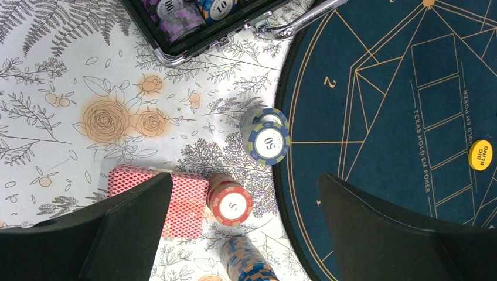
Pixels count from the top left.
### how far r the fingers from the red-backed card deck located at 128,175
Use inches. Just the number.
5.5

